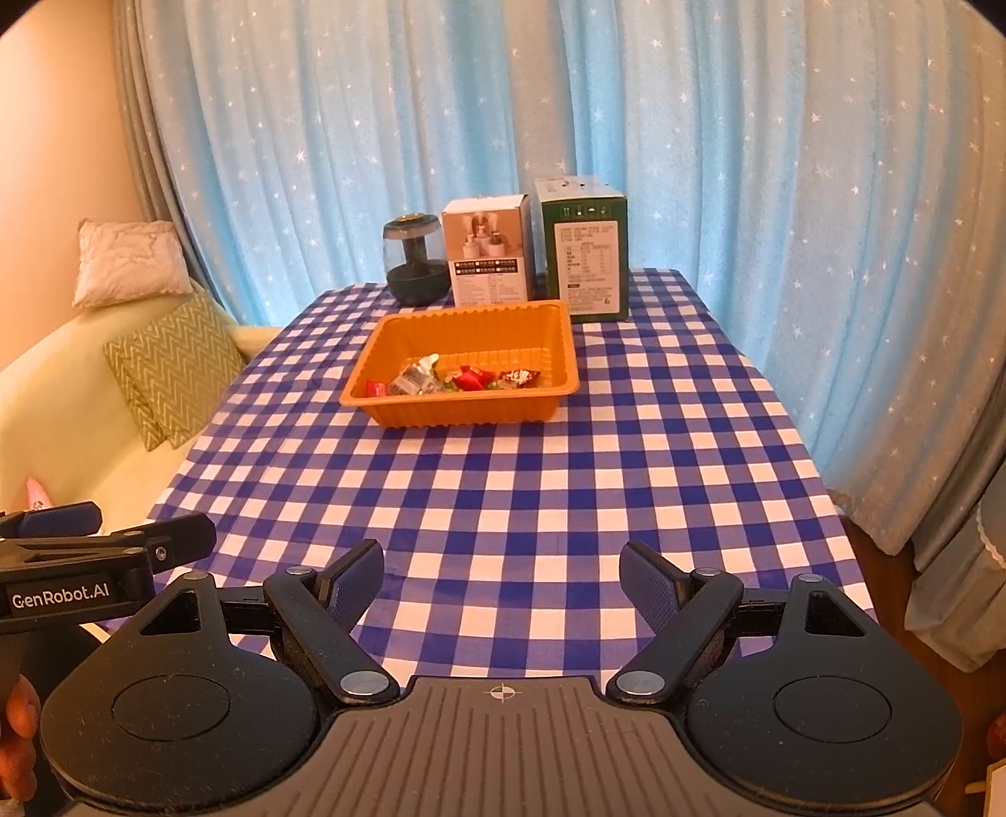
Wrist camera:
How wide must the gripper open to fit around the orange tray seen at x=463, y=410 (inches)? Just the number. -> 10.9
